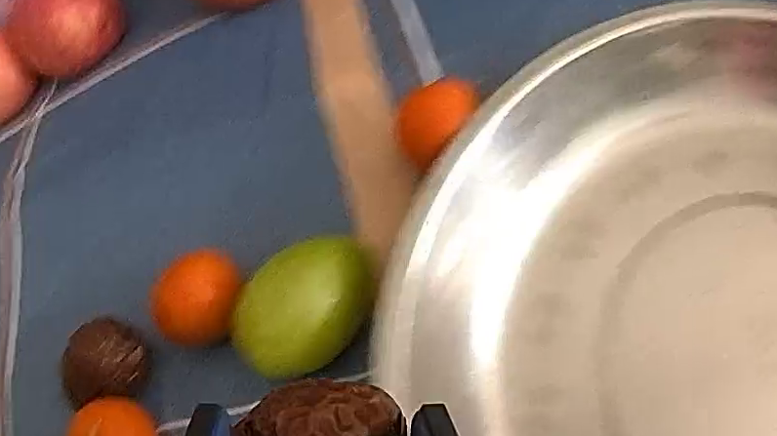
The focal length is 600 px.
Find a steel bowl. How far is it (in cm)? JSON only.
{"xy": [726, 281], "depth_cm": 15.7}
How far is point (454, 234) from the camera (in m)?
0.18
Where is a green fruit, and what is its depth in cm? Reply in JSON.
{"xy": [304, 307], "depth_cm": 18.5}
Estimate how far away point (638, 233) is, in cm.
17.6
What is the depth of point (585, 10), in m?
0.21
